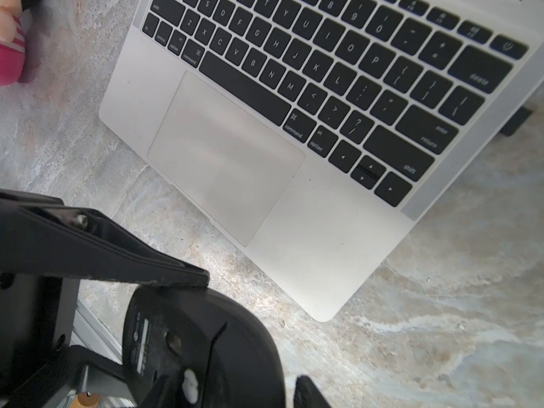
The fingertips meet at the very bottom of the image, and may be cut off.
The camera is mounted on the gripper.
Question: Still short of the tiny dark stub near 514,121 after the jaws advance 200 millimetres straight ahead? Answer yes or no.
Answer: No.

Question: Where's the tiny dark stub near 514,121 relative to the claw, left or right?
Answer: Right.

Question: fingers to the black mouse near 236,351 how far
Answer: 0.021 metres.

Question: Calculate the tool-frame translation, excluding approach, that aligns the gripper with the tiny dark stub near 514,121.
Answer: Right by 0.165 metres, up by 0.075 metres.

